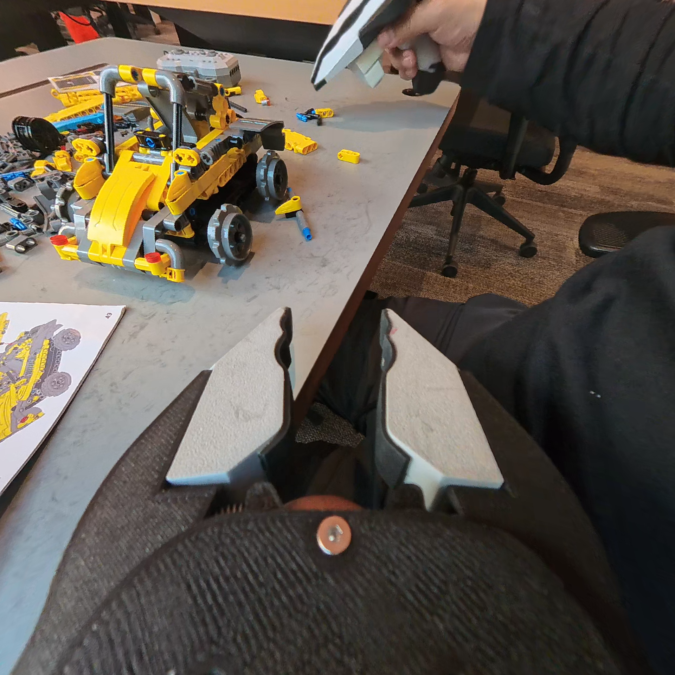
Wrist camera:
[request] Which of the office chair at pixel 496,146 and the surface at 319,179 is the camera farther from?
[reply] office chair at pixel 496,146
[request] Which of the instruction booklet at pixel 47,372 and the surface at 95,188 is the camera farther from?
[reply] surface at 95,188
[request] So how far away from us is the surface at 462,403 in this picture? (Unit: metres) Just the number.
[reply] 0.081
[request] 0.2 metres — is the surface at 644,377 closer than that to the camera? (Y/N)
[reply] Y
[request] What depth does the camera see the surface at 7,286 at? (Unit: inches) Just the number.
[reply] 7.6
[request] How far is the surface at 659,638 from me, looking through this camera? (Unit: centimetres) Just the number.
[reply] 9.5
